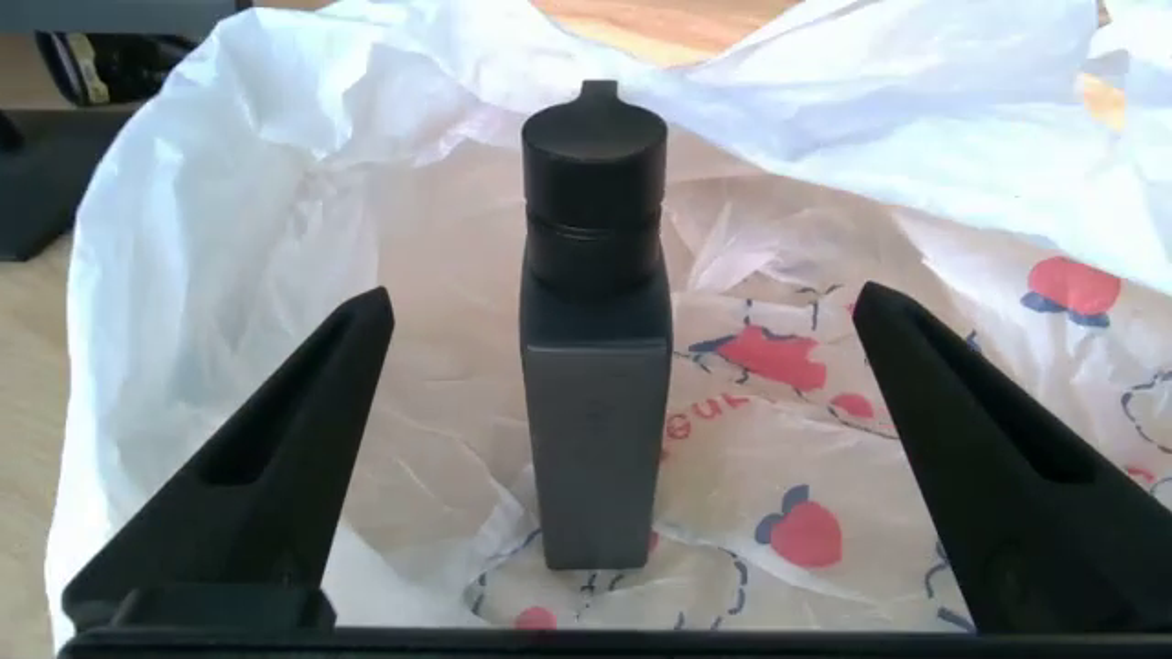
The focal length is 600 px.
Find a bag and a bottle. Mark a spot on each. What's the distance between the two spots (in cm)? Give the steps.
Bag: at (273, 220), depth ≈ 14.8 cm
Bottle: at (594, 405), depth ≈ 13.6 cm
Gap in the image plane ≈ 9.1 cm
Depth gap = 14.8 - 13.6 = 1.2 cm
Total distance = √(gap in the image plane² + depth gap²) = √(9.1² + 1.2²) = 9.2 cm
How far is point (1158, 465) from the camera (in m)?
0.179
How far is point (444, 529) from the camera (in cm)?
19.6
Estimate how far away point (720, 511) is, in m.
0.203
